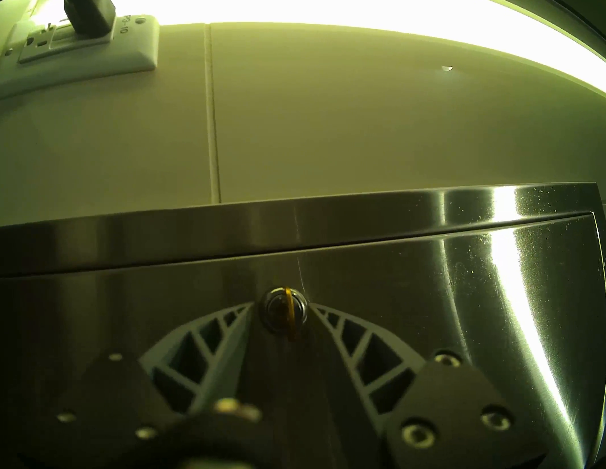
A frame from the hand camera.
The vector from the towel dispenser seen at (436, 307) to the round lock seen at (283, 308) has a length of 79 mm.
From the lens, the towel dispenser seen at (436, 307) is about 142 mm away.
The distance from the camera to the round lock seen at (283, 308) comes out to 125 mm.
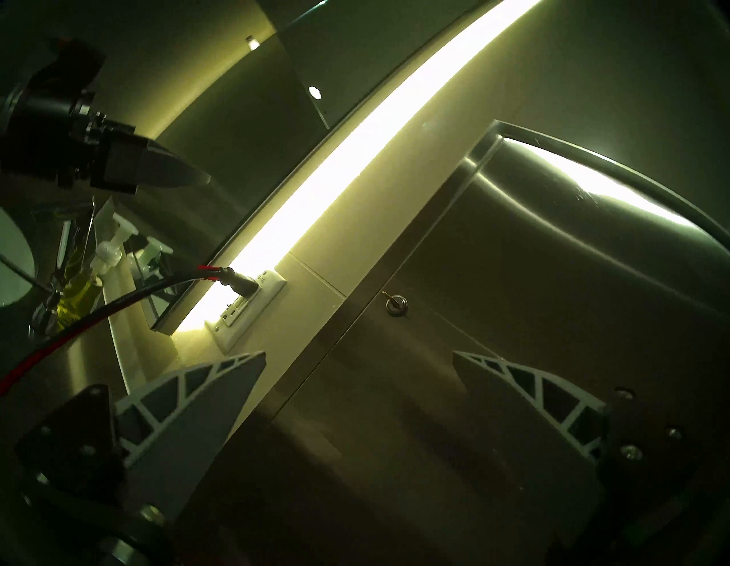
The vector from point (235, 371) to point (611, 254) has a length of 312 mm.
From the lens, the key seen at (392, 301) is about 281 mm away.
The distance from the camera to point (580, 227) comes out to 246 mm.
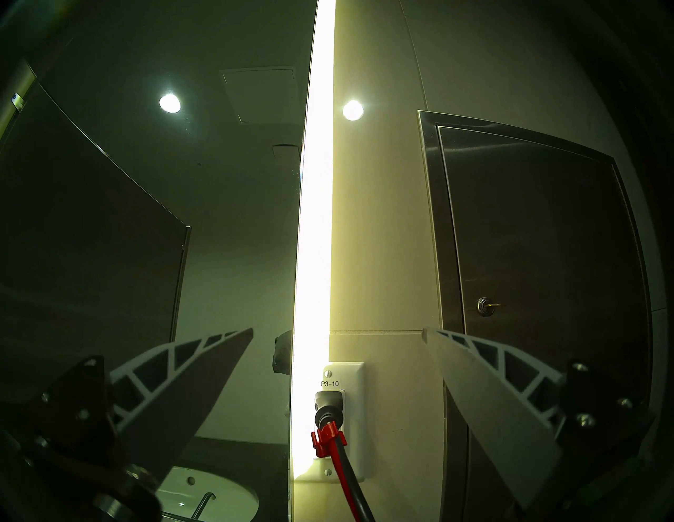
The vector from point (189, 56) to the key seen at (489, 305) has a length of 2153 mm.
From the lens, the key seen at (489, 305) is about 277 mm away.
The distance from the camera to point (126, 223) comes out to 905 mm.
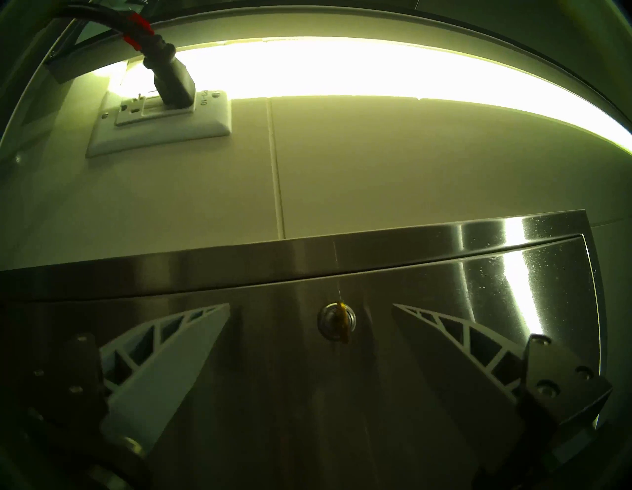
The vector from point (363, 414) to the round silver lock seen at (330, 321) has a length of 56 mm.
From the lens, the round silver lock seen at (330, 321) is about 139 mm away.
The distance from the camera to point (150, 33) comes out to 111 mm.
